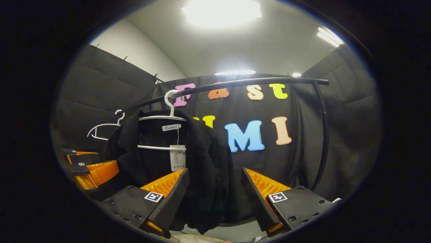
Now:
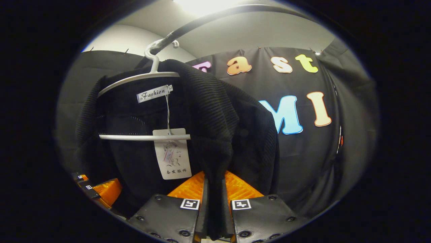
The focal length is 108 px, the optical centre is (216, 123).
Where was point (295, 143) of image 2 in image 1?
[257, 158]
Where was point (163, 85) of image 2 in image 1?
[176, 124]
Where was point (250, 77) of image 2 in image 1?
[226, 102]
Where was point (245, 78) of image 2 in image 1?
[222, 103]
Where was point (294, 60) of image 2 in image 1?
[267, 87]
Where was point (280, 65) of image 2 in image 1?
[253, 92]
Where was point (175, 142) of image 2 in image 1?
[180, 151]
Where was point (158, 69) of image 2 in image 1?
[174, 115]
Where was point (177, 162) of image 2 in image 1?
[180, 161]
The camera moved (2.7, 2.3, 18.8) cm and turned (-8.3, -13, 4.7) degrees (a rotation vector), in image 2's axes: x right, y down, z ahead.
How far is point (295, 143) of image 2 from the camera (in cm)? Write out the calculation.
Match in image 1: (257, 158)
Lens distortion: too large to triangulate
Estimated depth ~ 59.7 cm
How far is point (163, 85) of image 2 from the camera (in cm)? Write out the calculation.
Match in image 1: (176, 124)
Lens distortion: too large to triangulate
Estimated depth ~ 12.9 cm
